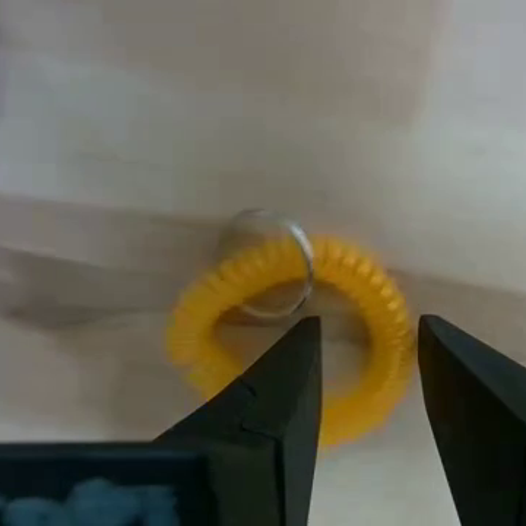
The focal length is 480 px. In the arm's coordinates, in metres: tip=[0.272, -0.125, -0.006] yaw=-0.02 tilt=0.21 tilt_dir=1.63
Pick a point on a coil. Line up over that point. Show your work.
Coil: pixel (364, 398)
Going straight down, the gripper lands at: (378, 337)
Gap right in the picture ≈ -0.003 m
Gap up in the picture ≈ -0.015 m
Picture right, in the arm's axes = (cos(yaw), sin(yaw)) = (cos(-0.02), sin(-0.02)) = (1.000, -0.020)
Picture up, in the arm's axes = (-sin(yaw), cos(yaw)) = (0.020, 1.000)
Move = gap right × picture right + gap up × picture up = -0.003 × (1.000, -0.020) + (-0.015) × (0.020, 1.000) = (-0.003, -0.015) m
Goal = tip + move = (0.272, -0.125) + (-0.003, -0.015) = (0.269, -0.140) m
Distance to move = √((-0.003)² + (-0.015)²) = 0.015 m
Already lined up (within 0.02 m)? 0.015 < 0.02, so yes
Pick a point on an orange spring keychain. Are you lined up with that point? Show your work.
Orange spring keychain: pixel (252, 282)
Going straight down, the gripper lands at: (378, 337)
Gap right in the picture ≈ -0.028 m
Gap up in the picture ≈ 0.012 m
Picture right, in the arm's axes = (cos(yaw), sin(yaw)) = (cos(-0.02), sin(-0.02)) = (1.000, -0.020)
Picture up, in the arm's axes = (-sin(yaw), cos(yaw)) = (0.020, 1.000)
Move = gap right × picture right + gap up × picture up = -0.028 × (1.000, -0.020) + 0.012 × (0.020, 1.000) = (-0.028, 0.013) m
Goal = tip + move = (0.272, -0.125) + (-0.028, 0.013) = (0.244, -0.112) m
Distance to move = √((-0.028)² + 0.013²) = 0.031 m
Lined up (within 0.02 m)? 0.031 ≥ 0.02, so no
